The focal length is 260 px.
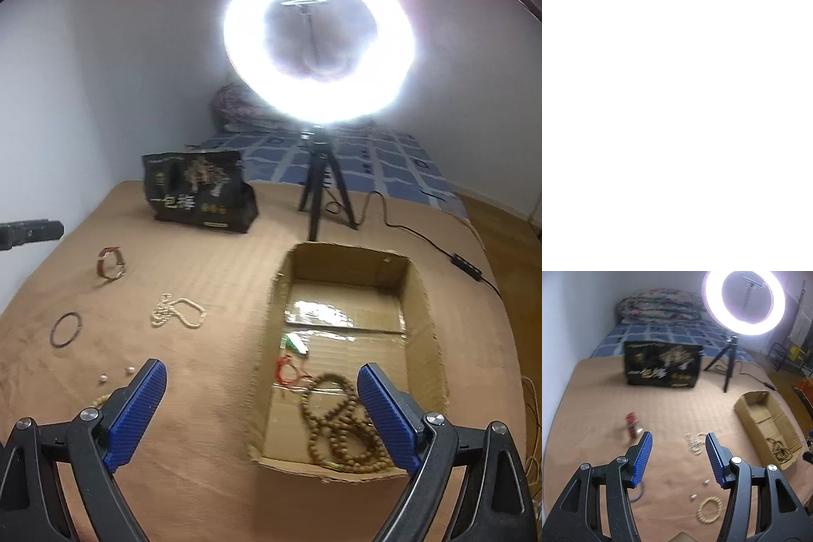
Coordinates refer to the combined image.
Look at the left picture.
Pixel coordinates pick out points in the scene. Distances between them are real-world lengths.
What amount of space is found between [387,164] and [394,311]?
0.68 metres

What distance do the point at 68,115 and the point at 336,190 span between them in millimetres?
723

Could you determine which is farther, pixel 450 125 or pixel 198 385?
pixel 450 125

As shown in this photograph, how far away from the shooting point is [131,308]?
348 millimetres

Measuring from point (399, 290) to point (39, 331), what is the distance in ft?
1.96

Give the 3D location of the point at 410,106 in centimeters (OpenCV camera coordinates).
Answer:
(83.3, -98.6, 114.7)

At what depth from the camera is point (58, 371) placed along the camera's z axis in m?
0.26

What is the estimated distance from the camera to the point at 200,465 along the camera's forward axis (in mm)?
197

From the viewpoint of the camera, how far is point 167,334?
315 millimetres

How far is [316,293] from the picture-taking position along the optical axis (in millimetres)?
347

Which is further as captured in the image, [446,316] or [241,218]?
[241,218]

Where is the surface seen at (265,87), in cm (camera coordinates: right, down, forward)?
(-0.3, -27.5, 31.7)

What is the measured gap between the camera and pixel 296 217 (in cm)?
50.4

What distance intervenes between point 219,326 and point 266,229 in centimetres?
22.0

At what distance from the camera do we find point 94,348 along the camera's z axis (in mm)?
296

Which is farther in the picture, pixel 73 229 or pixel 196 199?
pixel 73 229

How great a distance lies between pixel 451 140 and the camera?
1183 mm
